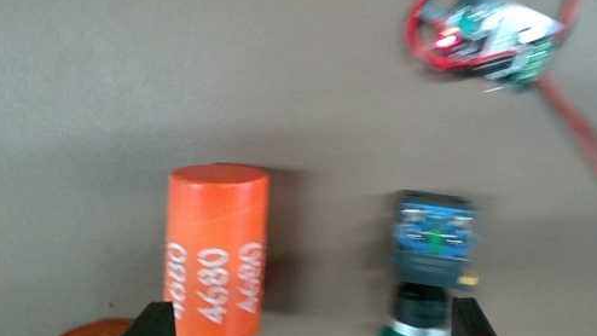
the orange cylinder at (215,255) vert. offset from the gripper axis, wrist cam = up: 0.7cm
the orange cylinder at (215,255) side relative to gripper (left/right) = left
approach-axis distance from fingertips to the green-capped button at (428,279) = 5.6cm
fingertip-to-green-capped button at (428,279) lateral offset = right: 4.9cm
